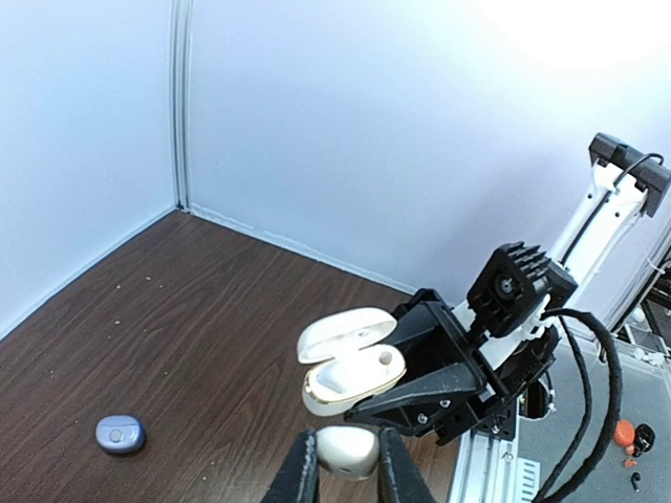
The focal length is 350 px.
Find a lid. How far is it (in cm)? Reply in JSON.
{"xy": [350, 330], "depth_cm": 16.6}
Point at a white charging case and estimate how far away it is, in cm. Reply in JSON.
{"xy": [358, 369], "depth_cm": 16.4}
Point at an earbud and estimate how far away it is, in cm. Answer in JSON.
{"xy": [348, 450], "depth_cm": 8.2}
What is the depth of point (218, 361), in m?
0.470
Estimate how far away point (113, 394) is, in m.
0.385
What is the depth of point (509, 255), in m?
0.170
